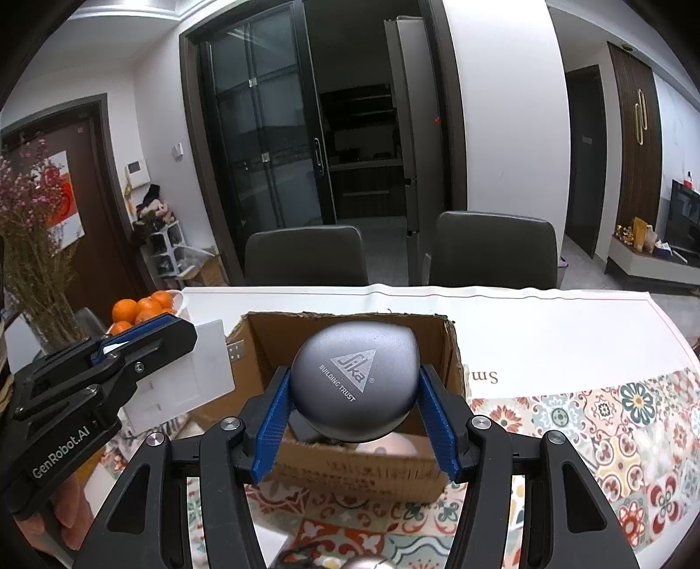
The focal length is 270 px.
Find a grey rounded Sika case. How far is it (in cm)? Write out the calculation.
Location: (354, 376)
Edges: (291, 376), (418, 385)
Span in the image = √((418 − 291)² + (385 − 376)²) = 127 px
Real span ≈ 5.0 cm
Distance from the camera = focal length × real span ÷ span in the image = 270 × 5.0 ÷ 127 = 10.6 cm
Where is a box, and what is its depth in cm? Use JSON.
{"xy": [350, 470], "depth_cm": 17.4}
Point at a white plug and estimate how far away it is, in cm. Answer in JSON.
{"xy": [192, 371], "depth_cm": 13.1}
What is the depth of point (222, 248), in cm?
165.4
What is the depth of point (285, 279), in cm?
71.8
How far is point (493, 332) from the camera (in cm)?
43.0
